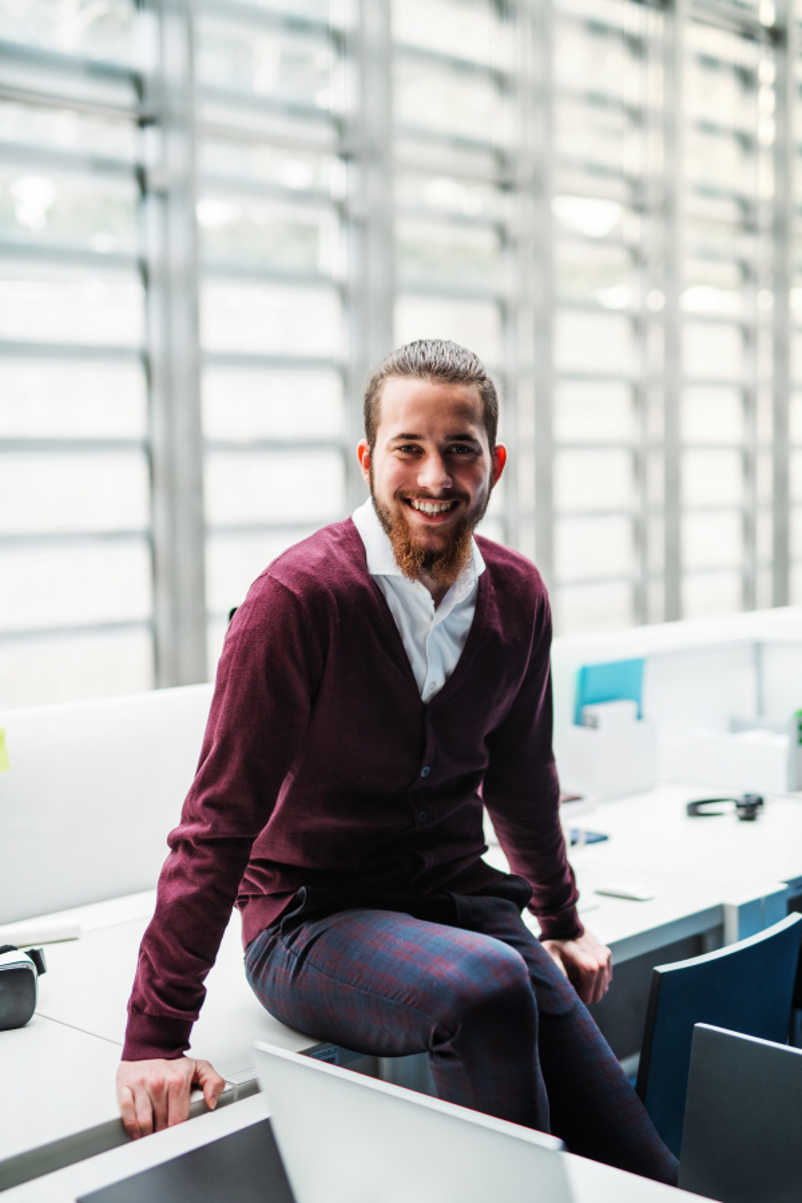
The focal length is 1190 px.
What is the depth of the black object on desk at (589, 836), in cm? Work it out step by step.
Edge pixels: (569, 838), (608, 834)
Actual span ≈ 8.8 cm
Span in the image = √((608 − 569)² + (838 − 834)²) = 39 px
Depth = focal length × actual span / span in the image = 1190 × 8.8 / 39 = 268.5 cm
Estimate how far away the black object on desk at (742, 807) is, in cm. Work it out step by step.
Edge pixels: (686, 807), (762, 807)
Actual span ≈ 18.1 cm
Span in the image = 762 − 686 = 76 px
Depth = focal length × actual span / span in the image = 1190 × 18.1 / 76 = 283.4 cm
